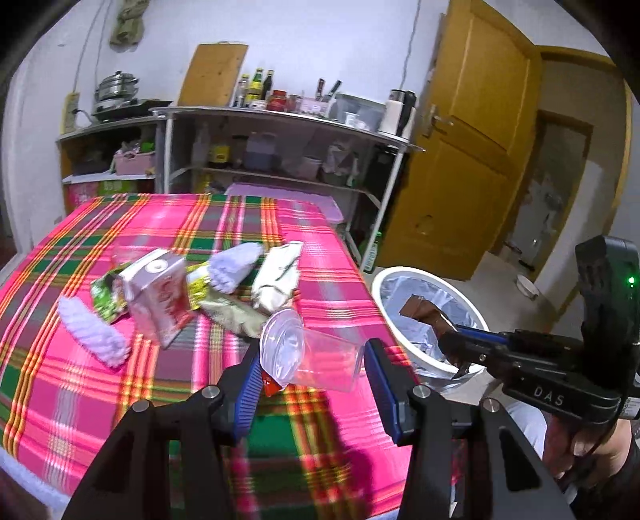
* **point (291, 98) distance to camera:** 104 cm.
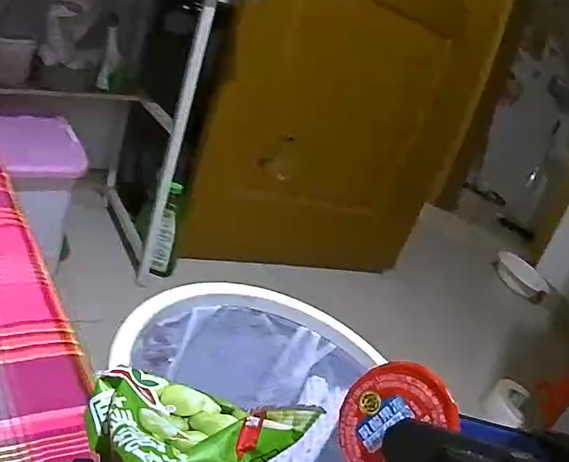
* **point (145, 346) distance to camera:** 35 cm.
